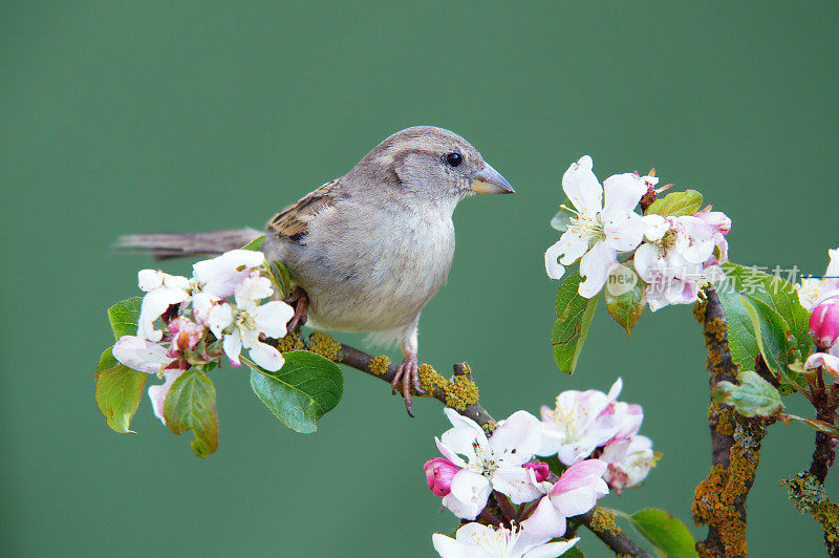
I wonder if the spot at pixel column 405, row 193 is further away from the camera than the blossom cluster located at column 203, row 319. Yes or no?
yes
Estimate the camera's range to the apple blossom located at column 597, row 223.
11.8 inches
So how far away from us is the spot at pixel column 195, row 347 in this picture?
11.5 inches
Is it more than 20 inches from the camera to the spot at pixel column 629, row 447? Yes or no?
no
What's the camera depth reading for the spot at pixel column 202, row 283?
11.7 inches
